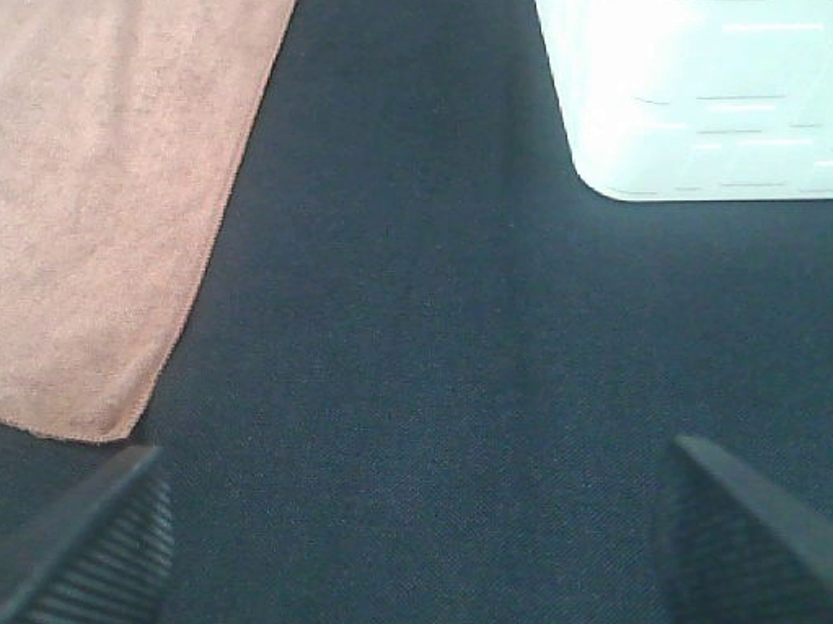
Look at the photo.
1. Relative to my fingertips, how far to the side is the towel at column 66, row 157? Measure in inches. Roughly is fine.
8 to the left
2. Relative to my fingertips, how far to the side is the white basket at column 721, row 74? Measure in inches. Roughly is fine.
6 to the right
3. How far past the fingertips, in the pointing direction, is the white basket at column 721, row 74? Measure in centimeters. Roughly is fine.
30
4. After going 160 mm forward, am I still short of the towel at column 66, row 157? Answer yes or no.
yes
